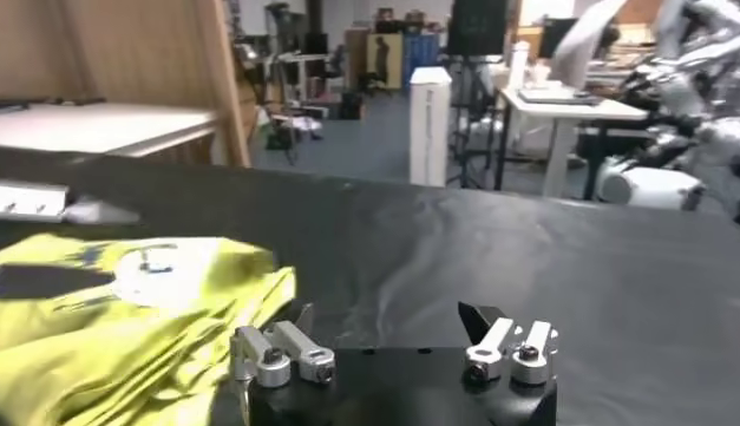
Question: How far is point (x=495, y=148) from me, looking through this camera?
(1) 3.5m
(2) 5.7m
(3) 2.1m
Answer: (1) 3.5m

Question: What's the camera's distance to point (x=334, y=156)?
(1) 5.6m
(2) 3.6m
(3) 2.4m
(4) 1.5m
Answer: (2) 3.6m

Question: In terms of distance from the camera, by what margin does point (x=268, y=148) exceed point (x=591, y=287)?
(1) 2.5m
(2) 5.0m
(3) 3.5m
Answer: (3) 3.5m

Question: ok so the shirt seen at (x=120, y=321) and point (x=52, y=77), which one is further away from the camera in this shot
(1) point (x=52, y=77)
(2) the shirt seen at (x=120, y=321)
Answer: (1) point (x=52, y=77)

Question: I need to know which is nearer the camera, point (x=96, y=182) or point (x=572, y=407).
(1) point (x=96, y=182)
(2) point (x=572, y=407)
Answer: (2) point (x=572, y=407)

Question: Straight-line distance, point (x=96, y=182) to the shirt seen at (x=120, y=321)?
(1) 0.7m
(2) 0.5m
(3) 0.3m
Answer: (2) 0.5m

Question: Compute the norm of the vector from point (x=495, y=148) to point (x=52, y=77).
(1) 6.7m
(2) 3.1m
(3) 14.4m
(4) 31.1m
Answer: (2) 3.1m

